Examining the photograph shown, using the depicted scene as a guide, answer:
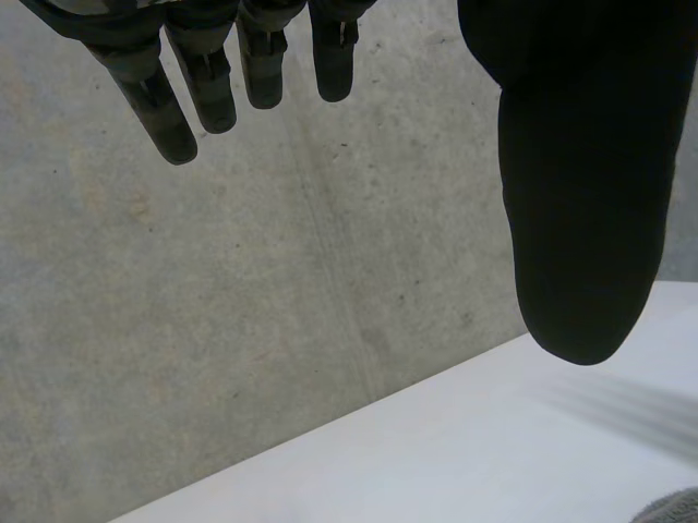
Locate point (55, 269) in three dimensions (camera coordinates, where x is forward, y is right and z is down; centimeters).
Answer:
(57.5, -39.9, 0.6)

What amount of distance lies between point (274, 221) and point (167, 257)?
6.49 inches

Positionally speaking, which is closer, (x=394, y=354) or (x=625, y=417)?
(x=625, y=417)

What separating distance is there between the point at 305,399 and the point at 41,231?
0.45 m

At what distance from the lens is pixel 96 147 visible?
0.59 meters

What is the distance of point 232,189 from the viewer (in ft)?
2.12

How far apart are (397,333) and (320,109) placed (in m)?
0.40

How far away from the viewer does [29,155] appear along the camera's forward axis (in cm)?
56.4

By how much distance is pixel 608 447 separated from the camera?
45.0 cm

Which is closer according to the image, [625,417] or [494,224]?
[625,417]

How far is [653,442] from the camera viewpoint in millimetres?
435

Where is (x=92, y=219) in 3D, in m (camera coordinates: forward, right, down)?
(0.588, -0.357, -0.063)

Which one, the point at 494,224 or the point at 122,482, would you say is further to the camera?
the point at 494,224

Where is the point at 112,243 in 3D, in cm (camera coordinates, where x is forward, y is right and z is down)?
(59.6, -33.2, -3.0)

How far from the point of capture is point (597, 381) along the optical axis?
0.58 metres

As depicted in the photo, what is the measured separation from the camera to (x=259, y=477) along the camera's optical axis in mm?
597

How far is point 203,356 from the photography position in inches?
25.08

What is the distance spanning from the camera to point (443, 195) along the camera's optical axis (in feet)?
2.50

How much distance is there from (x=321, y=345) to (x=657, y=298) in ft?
2.07

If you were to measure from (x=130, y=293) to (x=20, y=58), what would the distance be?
340 millimetres

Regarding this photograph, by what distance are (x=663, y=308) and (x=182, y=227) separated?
0.80 m
